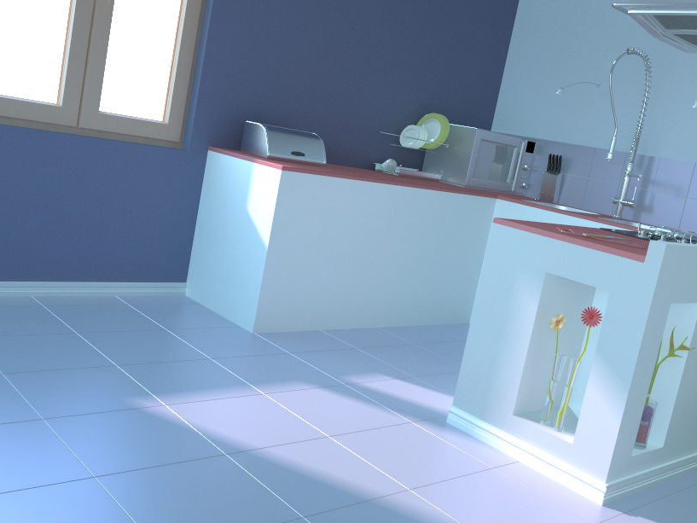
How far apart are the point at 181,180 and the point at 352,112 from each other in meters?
1.12

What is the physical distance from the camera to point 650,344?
228 cm

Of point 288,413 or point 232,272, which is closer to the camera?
point 288,413

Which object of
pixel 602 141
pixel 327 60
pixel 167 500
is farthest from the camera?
pixel 602 141

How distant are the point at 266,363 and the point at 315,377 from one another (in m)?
0.21

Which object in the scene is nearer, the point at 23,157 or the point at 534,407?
the point at 534,407

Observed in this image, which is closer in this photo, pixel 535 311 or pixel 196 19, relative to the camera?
pixel 535 311

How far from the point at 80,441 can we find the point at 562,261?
153 cm

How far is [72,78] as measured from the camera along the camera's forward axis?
3158 millimetres

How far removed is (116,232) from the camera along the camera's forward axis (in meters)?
3.43

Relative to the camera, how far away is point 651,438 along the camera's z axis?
8.42ft

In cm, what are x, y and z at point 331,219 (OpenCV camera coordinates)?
(-8, -19, 348)

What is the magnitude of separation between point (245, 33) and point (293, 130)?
0.52m

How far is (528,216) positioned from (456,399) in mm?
1687

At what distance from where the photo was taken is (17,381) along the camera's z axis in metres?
2.33

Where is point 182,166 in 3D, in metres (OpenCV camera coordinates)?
(-0.79, -0.45, 3.57)

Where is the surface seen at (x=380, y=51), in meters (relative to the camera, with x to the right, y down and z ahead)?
(0.18, -1.18, 4.22)

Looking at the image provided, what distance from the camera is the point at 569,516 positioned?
2190 millimetres

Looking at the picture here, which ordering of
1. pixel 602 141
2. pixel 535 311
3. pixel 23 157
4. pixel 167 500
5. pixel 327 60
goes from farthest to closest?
pixel 602 141 → pixel 327 60 → pixel 23 157 → pixel 535 311 → pixel 167 500

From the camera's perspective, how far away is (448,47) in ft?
15.0

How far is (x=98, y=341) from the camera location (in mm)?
2836

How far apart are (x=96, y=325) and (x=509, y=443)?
1.65 meters

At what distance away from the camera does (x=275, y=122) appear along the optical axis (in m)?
3.86
